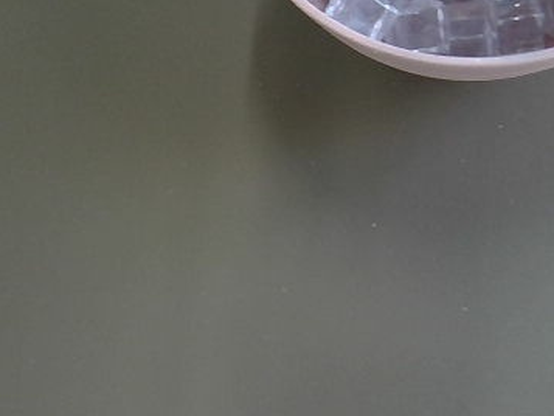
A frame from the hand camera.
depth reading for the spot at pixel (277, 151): 35.6 cm
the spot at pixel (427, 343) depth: 32.9 cm
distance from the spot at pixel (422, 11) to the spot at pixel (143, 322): 19.8 cm
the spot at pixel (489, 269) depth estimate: 32.7 cm
